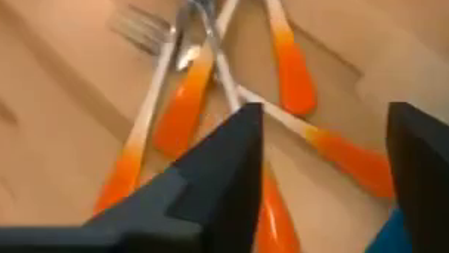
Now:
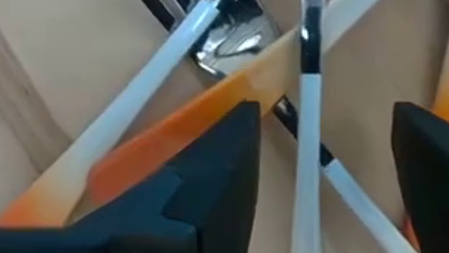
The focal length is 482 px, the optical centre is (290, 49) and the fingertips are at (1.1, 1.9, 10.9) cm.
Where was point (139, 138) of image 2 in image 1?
[164, 112]
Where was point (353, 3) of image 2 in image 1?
[222, 18]
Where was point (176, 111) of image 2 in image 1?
[175, 94]
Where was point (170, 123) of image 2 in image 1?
[176, 100]
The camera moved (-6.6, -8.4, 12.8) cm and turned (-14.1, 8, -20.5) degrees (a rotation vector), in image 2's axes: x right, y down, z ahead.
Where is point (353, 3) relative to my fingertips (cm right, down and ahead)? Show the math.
Same point in image 1: (222, 18)
Lens distortion: small
Without the rotation = (222, 18) rotated by (14.1, -8, 20.5) degrees = (186, -143)
Disparity in x = 186 - 353 = -167 px
Pixels from centre = 186 - 290 = -104 px
Depth = (focal length * move right - pixels from centre * move ahead) / disparity = (482 * (-6.6) - (-104) * 12.8) / (-167) = (-3181.2 - (-1331.2)) / (-167) = -1850 / (-167) = 11.1 cm
Right of the camera = (x - centre x) * depth / focal length = (353 - 290) * 11.1 / 482 = 1.5 cm
Down from the camera = (y - centre y) * depth / focal length = (3 - 49) * 11.1 / 482 = -1.1 cm
From the fingertips = (right, down, depth) - fingertips = (1.5, -1.1, 11.1) - (1.1, 1.9, 10.9) = (0.4, -3.0, 0.2) cm
Would closing now pinch that exact spot? no
